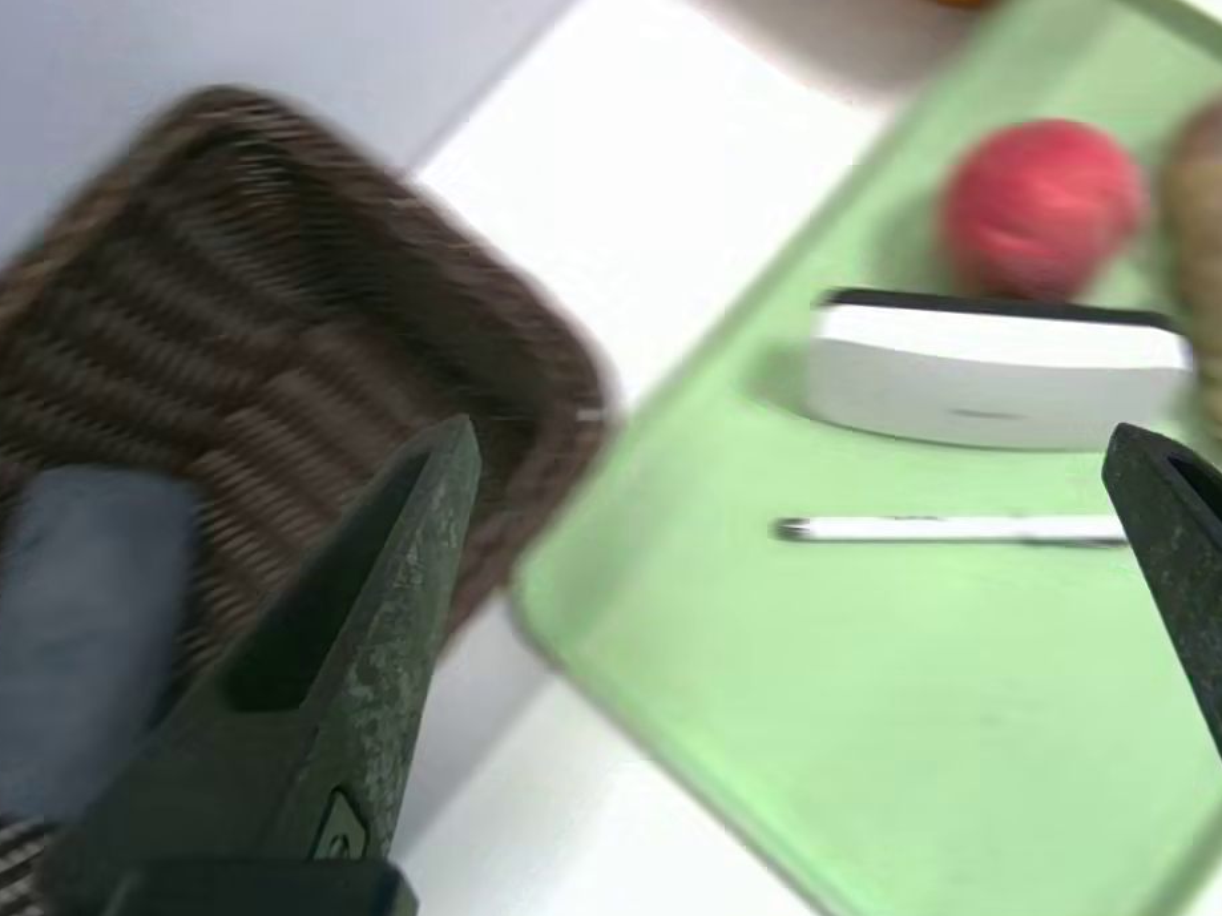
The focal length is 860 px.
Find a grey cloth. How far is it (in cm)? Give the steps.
Location: (80, 634)
Opposite edges: (31, 820), (122, 470)
Apparent size = sqrt((122 - 31)**2 + (820 - 470)**2) = 362 px
Real size ~ 12.2 cm
Distance from the camera = focal length * real size / apparent size = 860 * 12.2 / 362 = 29.0 cm
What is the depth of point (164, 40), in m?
0.273
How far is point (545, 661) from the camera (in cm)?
34.3
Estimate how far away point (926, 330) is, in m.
0.291
